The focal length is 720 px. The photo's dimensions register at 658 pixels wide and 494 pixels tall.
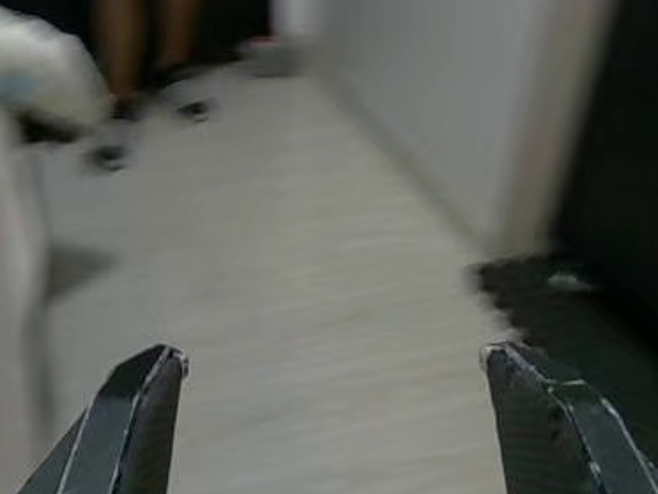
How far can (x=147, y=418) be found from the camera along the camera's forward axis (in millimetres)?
87

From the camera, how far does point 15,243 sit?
3.229 feet

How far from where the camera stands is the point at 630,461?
0.08 m

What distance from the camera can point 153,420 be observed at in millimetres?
88

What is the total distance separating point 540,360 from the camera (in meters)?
0.10

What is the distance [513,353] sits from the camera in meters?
0.11
